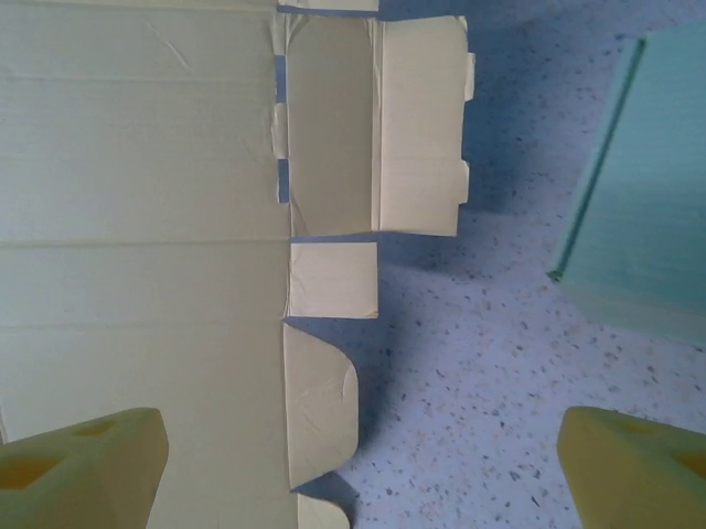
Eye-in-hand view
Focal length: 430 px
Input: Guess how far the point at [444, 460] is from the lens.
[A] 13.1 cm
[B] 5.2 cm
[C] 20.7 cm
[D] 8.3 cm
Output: C
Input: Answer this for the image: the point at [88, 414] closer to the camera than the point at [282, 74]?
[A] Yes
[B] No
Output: B
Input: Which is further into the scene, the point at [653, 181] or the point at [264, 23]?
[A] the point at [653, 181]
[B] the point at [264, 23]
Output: B
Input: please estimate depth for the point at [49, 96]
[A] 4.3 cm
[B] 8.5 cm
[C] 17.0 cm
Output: C
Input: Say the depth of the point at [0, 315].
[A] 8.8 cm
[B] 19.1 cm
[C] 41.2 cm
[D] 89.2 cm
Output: B
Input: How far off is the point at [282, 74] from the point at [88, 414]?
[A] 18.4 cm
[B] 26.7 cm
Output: A
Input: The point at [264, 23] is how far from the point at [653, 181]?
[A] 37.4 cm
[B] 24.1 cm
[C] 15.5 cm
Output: C
